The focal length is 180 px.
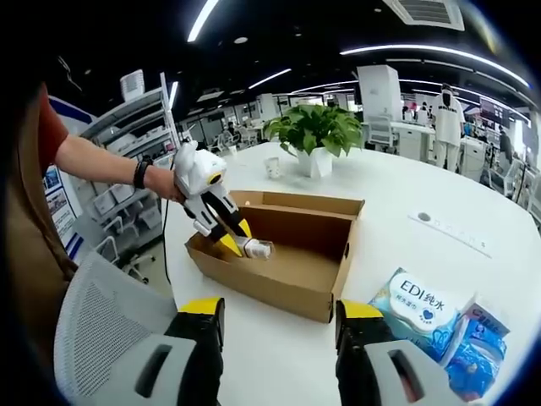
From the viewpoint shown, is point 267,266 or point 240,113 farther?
point 240,113

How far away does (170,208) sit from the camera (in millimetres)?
754

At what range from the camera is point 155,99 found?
1.46m

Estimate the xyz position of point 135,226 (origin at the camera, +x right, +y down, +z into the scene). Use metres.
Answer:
(-1.853, 0.100, 1.748)

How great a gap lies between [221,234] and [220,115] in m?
6.20

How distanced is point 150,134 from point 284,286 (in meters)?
3.44

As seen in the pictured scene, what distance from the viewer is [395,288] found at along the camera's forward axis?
0.622 ft

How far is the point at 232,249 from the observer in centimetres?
28.3

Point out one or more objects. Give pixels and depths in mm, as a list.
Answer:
- plant (317, 131): 576 mm
- box (287, 254): 375 mm

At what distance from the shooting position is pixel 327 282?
293mm

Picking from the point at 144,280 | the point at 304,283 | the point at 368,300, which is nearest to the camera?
the point at 368,300

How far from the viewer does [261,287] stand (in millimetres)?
251

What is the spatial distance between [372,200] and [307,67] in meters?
5.48

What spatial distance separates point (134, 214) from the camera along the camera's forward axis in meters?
1.89

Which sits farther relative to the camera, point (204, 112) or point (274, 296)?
point (204, 112)

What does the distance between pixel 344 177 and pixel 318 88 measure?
598.4cm

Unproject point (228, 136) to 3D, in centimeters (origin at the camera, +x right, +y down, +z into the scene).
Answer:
(-166.2, -265.4, 520.0)

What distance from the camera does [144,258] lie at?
1.64 m
